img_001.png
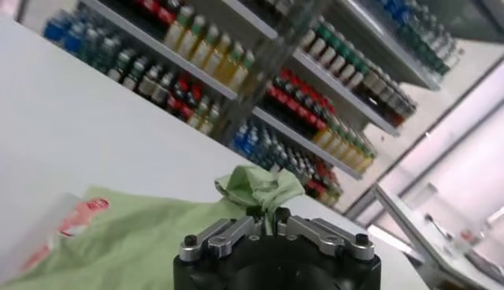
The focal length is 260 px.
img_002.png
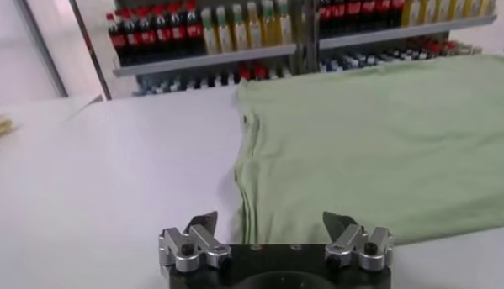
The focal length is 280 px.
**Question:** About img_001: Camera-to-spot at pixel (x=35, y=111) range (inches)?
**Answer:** ~13.1 inches.

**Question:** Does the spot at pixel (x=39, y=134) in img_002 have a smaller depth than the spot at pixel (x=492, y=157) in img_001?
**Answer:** Yes.

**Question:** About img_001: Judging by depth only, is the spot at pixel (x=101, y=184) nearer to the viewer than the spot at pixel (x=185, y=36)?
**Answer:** Yes.

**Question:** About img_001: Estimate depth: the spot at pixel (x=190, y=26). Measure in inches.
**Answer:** ~47.1 inches.

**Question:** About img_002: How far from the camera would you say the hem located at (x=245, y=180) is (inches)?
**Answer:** ~12.0 inches.

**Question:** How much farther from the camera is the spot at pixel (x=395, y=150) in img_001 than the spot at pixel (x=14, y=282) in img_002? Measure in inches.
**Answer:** 54.7 inches.

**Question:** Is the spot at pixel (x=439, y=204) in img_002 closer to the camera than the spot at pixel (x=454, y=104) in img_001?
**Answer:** Yes.

